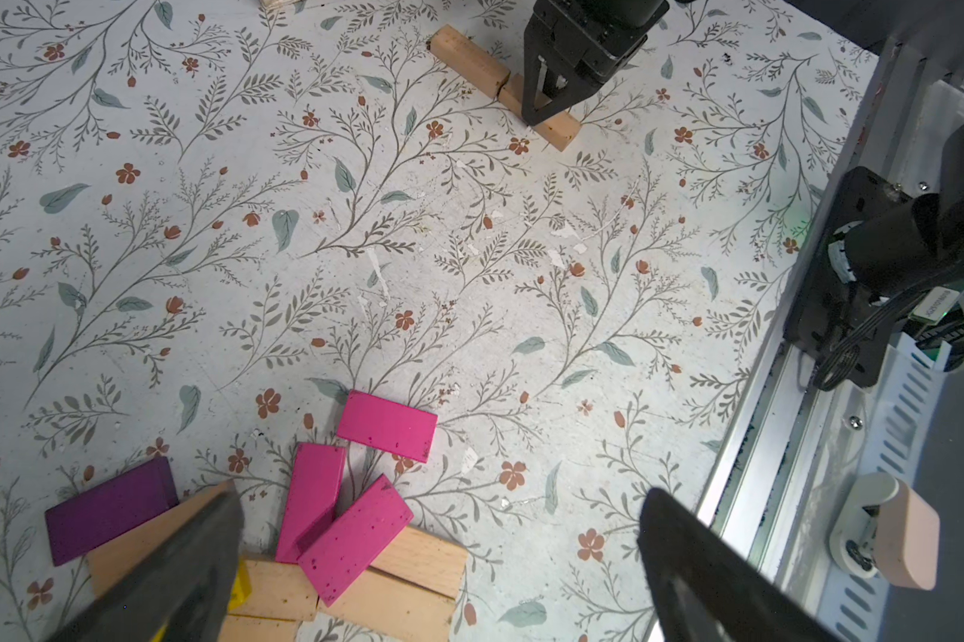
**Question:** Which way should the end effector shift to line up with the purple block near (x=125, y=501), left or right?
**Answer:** Left.

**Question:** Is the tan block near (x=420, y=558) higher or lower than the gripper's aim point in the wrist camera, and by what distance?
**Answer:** 0.152 meters down.

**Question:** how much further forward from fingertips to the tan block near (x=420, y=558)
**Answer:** 0.078 meters.

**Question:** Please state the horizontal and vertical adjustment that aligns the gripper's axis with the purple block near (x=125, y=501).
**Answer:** 0.178 meters left / 0.120 meters down.

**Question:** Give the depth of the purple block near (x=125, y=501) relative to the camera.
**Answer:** 0.229 meters.

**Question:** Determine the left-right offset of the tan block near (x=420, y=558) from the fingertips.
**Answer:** 0.010 meters left.

